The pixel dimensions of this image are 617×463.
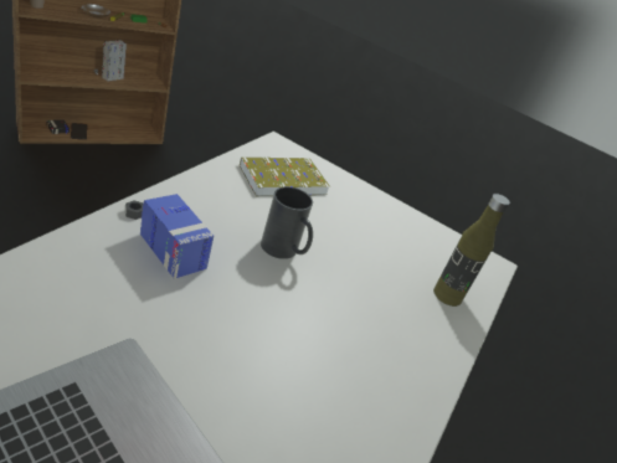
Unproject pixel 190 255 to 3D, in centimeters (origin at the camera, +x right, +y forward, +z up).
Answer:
(-18.7, 87.9, -3.7)

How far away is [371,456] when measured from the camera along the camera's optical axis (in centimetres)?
72.7

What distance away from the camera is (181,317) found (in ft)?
2.73

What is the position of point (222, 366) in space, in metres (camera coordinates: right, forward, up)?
(-0.120, 0.781, -0.191)

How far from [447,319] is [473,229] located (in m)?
0.17

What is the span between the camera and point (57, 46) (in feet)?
8.24

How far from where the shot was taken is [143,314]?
81.8 centimetres

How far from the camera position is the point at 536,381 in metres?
2.18

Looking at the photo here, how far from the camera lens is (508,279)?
1.14 m

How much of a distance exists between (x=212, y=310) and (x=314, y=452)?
269 millimetres

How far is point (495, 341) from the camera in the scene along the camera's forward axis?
7.565ft

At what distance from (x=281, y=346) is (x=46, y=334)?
321 millimetres

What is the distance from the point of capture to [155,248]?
917 mm

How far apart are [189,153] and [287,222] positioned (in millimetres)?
2030

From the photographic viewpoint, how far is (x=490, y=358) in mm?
2219

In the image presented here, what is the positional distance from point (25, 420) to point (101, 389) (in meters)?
0.09

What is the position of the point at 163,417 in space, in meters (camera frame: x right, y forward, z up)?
(-0.177, 0.685, -0.228)
